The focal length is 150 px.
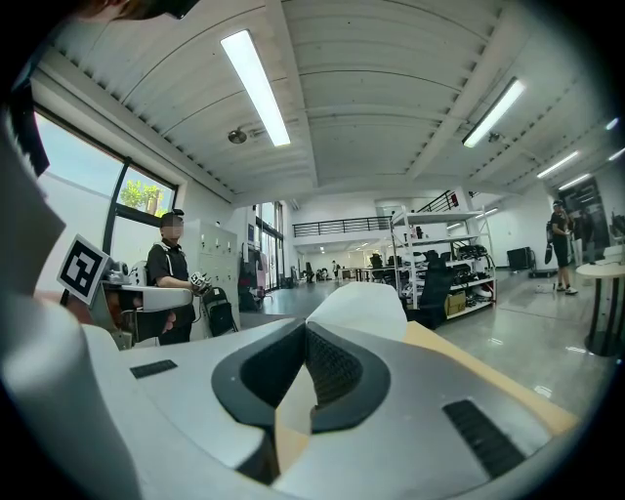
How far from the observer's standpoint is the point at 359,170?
2466 millimetres

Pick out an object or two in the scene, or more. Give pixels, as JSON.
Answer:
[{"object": "white crumpled paper tissue", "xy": [363, 303]}]

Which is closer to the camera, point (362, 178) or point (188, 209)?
point (188, 209)

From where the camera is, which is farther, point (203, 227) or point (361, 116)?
point (203, 227)

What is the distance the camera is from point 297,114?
120.5 cm

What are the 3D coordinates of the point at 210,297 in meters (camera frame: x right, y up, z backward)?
(-1.301, -0.647, -1.702)

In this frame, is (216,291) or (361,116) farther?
(216,291)

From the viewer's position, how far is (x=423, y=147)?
1740mm

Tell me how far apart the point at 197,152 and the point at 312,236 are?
12.868 feet

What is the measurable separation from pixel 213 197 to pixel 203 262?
1.429 metres

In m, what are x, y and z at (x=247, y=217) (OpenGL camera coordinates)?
(-1.571, 0.805, -3.605)

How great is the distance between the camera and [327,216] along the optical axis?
4.907 meters

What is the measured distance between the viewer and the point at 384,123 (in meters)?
1.427

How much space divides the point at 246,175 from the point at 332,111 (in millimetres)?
1765

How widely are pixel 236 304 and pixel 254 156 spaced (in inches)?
94.03

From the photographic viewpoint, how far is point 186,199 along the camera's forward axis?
181.1 cm

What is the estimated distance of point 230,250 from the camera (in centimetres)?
227.5

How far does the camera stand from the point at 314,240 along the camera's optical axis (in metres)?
4.935
